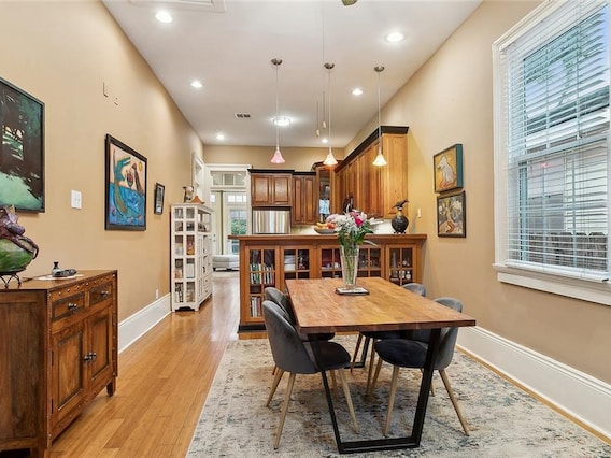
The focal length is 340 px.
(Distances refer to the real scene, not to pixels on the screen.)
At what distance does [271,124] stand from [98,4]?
361 cm

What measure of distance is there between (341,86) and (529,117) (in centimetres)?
285

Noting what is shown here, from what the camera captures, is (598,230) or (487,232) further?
(487,232)

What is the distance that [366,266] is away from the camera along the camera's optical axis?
417cm

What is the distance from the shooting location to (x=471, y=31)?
10.3 feet

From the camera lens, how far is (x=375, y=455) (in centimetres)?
176

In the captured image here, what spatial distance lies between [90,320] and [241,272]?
195 cm

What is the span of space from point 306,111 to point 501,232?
13.2 feet

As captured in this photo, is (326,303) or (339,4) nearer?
(326,303)

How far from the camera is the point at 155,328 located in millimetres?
4235

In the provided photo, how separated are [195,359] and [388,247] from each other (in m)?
2.48

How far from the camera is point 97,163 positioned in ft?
10.2

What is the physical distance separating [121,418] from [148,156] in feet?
10.3

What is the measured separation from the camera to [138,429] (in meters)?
2.07

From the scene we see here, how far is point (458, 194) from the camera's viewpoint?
11.0ft

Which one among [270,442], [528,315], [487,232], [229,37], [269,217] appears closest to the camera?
[270,442]

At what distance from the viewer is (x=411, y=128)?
176 inches

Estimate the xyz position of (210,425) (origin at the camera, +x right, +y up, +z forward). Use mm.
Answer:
(-570, -1184, 2072)

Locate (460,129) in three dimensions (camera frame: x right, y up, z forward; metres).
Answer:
(1.55, 0.99, 3.31)

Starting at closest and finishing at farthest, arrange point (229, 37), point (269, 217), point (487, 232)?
point (487, 232) → point (229, 37) → point (269, 217)

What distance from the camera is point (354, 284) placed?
8.10ft

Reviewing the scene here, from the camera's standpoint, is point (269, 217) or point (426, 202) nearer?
point (426, 202)

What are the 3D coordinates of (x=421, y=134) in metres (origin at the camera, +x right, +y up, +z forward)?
(1.45, 1.18, 4.18)
